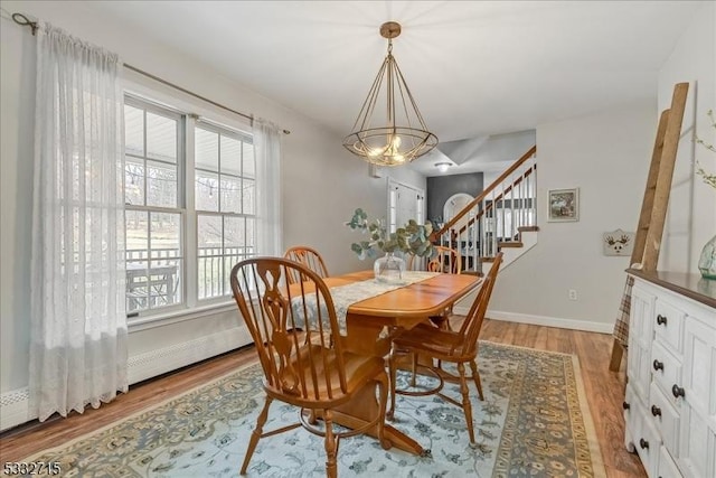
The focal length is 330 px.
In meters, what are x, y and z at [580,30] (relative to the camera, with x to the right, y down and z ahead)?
(1.51, -1.41, 2.26)

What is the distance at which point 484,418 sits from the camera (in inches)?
76.1

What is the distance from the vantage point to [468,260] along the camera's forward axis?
5172mm

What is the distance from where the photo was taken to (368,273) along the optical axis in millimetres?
2717

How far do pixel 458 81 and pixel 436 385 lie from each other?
257cm

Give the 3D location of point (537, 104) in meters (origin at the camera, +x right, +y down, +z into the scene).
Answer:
(1.89, -1.41, 3.51)

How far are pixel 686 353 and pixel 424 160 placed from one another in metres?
5.44

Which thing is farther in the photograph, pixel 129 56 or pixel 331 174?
pixel 331 174

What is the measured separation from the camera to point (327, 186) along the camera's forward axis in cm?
429

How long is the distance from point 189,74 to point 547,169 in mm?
3938

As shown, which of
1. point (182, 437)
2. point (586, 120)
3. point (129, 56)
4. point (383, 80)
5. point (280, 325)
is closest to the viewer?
point (280, 325)

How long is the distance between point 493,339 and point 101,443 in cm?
325

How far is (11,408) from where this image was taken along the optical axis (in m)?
1.77

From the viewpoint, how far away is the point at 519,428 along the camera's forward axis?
183cm

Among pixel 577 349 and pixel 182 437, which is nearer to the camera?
pixel 182 437

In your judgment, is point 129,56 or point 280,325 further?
point 129,56

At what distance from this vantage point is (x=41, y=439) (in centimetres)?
172

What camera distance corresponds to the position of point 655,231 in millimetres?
2107

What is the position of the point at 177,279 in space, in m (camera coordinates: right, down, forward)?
(-1.47, 0.33, 2.71)

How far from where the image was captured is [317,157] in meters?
4.12

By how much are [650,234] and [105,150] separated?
3.46 metres

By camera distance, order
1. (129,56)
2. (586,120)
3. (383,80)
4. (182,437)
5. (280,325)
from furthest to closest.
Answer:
(586,120) → (383,80) → (129,56) → (182,437) → (280,325)

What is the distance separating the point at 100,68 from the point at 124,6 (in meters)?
0.42
